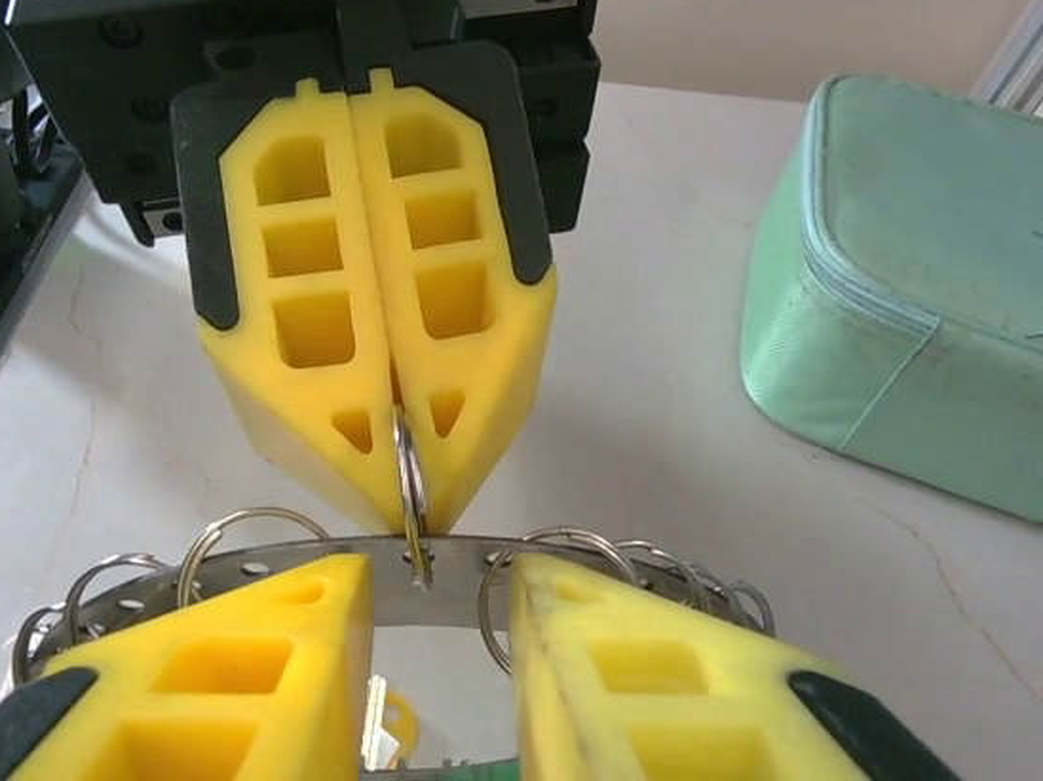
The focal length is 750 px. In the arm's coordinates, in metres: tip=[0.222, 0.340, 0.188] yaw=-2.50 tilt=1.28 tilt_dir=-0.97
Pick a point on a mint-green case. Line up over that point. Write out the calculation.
Mint-green case: at (893, 342)
Going straight down, the gripper lands: below the picture
Offset right in the picture ≈ 0.197 m
Offset up in the picture ≈ 0.169 m
Picture right, in the arm's axes = (cos(yaw), sin(yaw)) = (cos(-2.50), sin(-2.50)) = (-0.801, -0.598)
Picture up, in the arm's axes = (-sin(yaw), cos(yaw)) = (0.598, -0.801)
Move = offset right * picture right + offset up * picture up = 0.197 * (-0.801, -0.598) + 0.169 * (0.598, -0.801) = (-0.057, -0.253) m
Goal = tip + move = (0.222, 0.340) + (-0.057, -0.253) = (0.165, 0.087) m
Distance to move = sqrt((-0.057)^2 + (-0.253)^2) = 0.259 m
Already lined up (within 0.02 m)? 0.259 >= 0.02, so no
